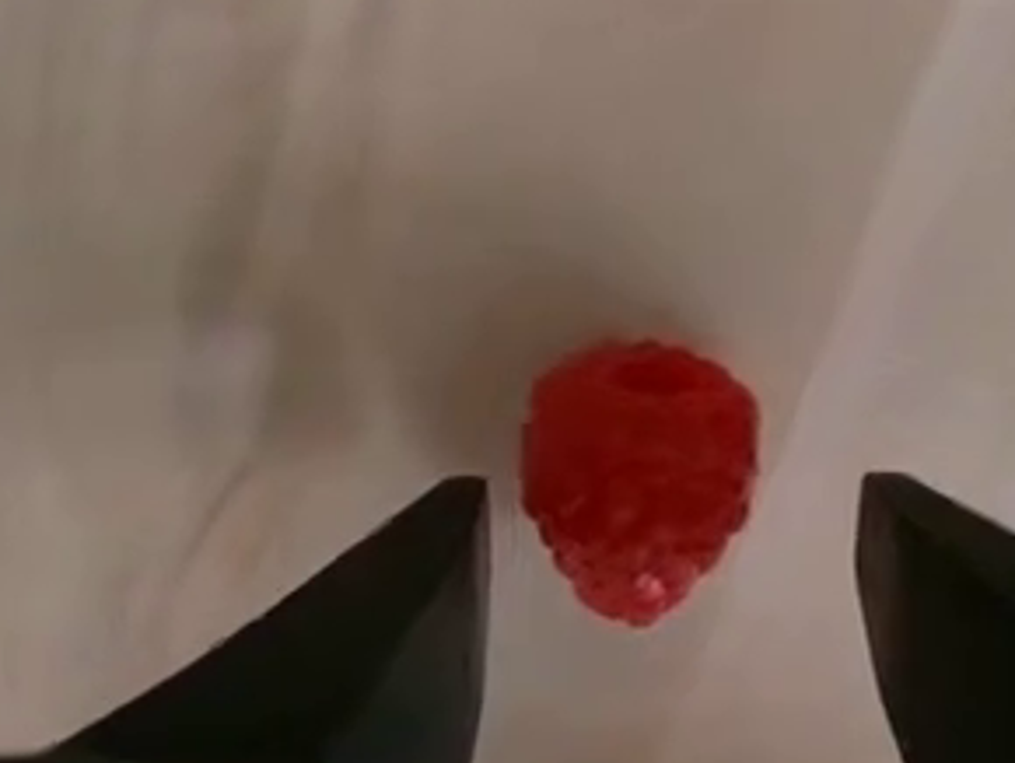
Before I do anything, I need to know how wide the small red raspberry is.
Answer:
2.3 centimetres
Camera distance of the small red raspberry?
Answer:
10.8 centimetres
